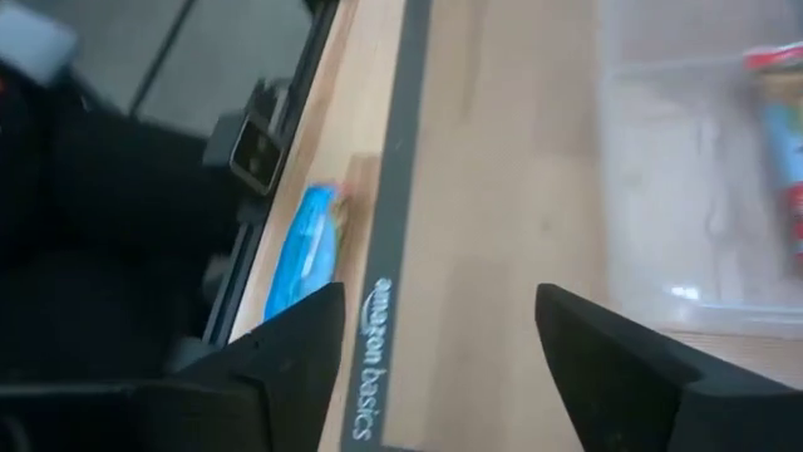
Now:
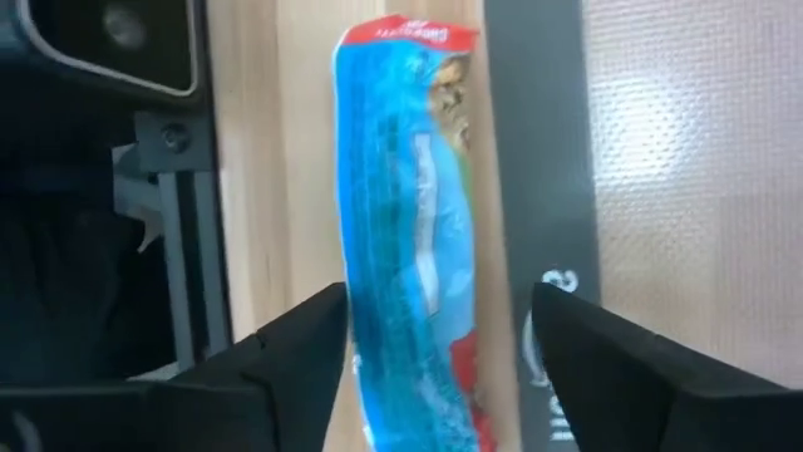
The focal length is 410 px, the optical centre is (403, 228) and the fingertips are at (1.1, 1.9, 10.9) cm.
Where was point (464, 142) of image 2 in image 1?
[339, 227]
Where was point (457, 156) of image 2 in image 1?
[335, 231]
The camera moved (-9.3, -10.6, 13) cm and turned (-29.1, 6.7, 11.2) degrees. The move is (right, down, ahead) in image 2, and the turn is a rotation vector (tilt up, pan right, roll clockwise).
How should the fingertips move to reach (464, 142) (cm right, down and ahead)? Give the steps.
Match in image 1: (339, 227)
Lens distortion: small
Corrected for the turn = (339, 227) rotated by (29.1, -6.7, -11.2) degrees = (254, 18)
Disparity in x = 254 − 464 = -210 px
Pixels from centre = 254 − 403 = -149 px
Depth = (focal length × move right − pixels from centre × move ahead) ÷ disparity = (410 × (-9.3) − (-149) × 13) ÷ (-210) = (-3813 − (-1937)) ÷ (-210) = -1876 ÷ (-210) = 8.9 cm
Right of the camera = (x − centre x) × depth ÷ focal length = (464 − 403) × 8.9 ÷ 410 = 1.3 cm
Down from the camera = (y − centre y) × depth ÷ focal length = (142 − 228) × 8.9 ÷ 410 = -1.9 cm
From the fingertips = (right, down, depth) − fingertips = (1.3, -1.9, 8.9) − (1.1, 1.9, 10.9) = (0.2, -3.8, -2.0) cm
Would the fingertips close on that exact spot? no
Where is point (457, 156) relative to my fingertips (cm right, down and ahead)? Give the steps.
Match in image 1: (335, 231)
Lens distortion: small
Corrected for the turn = (335, 231) rotated by (29.1, -6.7, -11.2) degrees = (251, 24)
Disparity in x = 251 − 457 = -206 px
Pixels from centre = 251 − 403 = -152 px
Depth = (focal length × move right − pixels from centre × move ahead) ÷ disparity = (410 × (-9.3) − (-152) × 13) ÷ (-206) = (-3813 − (-1976)) ÷ (-206) = -1837 ÷ (-206) = 8.9 cm
Right of the camera = (x − centre x) × depth ÷ focal length = (457 − 403) × 8.9 ÷ 410 = 1.2 cm
Down from the camera = (y − centre y) × depth ÷ focal length = (156 − 228) × 8.9 ÷ 410 = -1.6 cm
From the fingertips = (right, down, depth) − fingertips = (1.2, -1.6, 8.9) − (1.1, 1.9, 10.9) = (0.1, -3.5, -2.0) cm
Would the fingertips close on that exact spot? no
